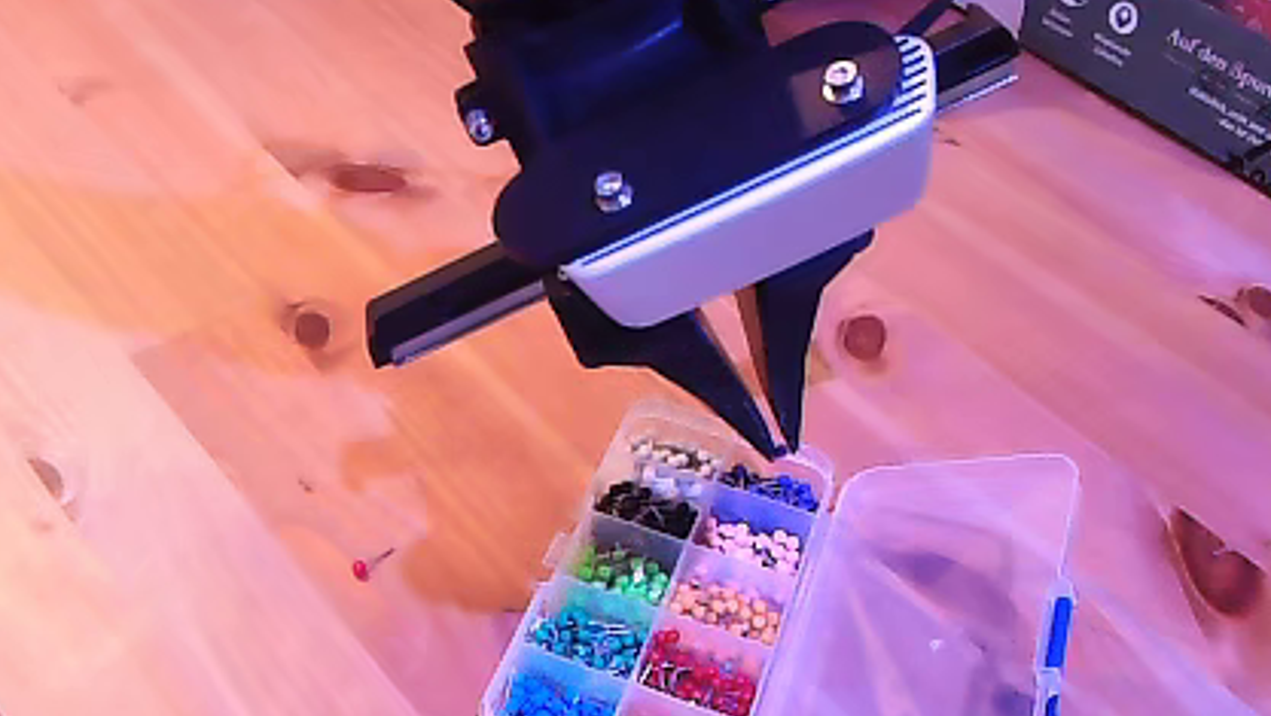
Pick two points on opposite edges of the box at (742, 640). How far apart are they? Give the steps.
Physical span ≈ 13.4 cm
Edge pixels: (524, 612), (1062, 683)
Apparent span = √((1062 - 524)² + (683 - 612)²) = 543 px
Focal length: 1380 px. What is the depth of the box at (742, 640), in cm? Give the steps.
Distance = focal length × physical span / apparent span = 1380 × 13.4 / 543 = 34.1 cm
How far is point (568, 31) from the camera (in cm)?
28.9
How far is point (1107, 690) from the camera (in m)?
0.376
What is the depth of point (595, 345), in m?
0.336
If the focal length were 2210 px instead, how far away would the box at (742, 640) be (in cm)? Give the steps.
Distance = focal length × physical span / apparent span = 2210 × 13.4 / 543 = 54.5 cm
